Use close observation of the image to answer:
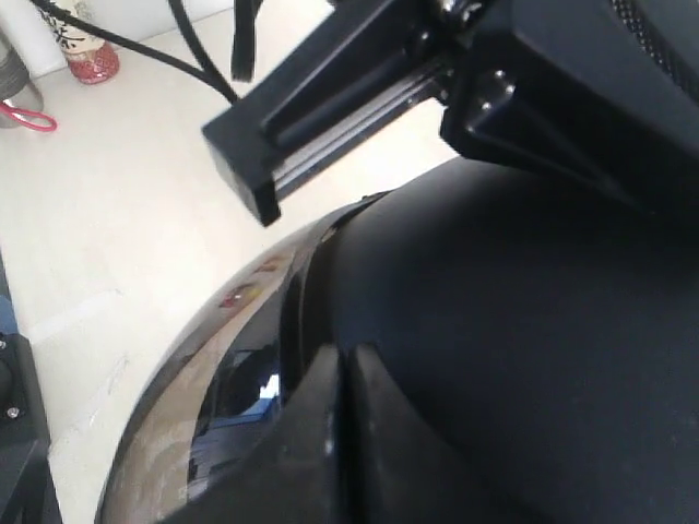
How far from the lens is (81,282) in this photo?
0.572 meters

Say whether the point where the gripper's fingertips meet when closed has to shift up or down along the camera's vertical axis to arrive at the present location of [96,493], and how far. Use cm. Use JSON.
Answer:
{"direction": "down", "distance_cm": 18.1}

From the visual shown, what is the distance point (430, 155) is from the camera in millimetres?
653

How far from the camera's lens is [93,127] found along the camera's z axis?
0.699m

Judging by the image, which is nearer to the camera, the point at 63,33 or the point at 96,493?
the point at 96,493

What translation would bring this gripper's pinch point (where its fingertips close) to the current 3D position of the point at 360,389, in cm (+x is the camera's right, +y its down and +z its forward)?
(0.3, -0.6, -2.6)

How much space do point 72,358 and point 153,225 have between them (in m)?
0.163

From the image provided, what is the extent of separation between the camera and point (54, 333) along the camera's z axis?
540 mm

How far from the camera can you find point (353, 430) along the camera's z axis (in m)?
0.094

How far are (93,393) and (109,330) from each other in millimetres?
64

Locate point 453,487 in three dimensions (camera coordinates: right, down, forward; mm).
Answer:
(13, 30, 66)

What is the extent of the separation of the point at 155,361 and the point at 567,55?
49.7 centimetres

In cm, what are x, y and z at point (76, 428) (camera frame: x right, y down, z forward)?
(-24.2, 17.0, 48.7)

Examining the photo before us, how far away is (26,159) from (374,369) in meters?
0.707

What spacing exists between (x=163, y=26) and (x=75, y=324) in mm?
471

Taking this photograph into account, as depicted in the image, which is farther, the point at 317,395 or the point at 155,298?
the point at 155,298

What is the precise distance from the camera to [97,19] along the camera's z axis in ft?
2.426

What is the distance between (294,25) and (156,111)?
0.807ft

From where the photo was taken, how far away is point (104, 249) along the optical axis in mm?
594

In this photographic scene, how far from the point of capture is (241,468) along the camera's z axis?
0.071 m

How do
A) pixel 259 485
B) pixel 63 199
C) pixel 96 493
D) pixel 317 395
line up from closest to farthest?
pixel 259 485
pixel 317 395
pixel 96 493
pixel 63 199

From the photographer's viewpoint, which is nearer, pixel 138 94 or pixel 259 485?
pixel 259 485

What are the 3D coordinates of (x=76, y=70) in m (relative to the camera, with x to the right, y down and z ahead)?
(-0.365, -0.227, 0.734)

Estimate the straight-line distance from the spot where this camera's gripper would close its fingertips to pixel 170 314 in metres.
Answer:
0.464

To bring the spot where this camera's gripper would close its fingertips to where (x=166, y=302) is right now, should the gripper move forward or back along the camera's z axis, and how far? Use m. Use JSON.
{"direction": "forward", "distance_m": 0.434}

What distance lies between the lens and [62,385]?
510mm

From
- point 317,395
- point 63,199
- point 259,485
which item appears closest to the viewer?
point 259,485
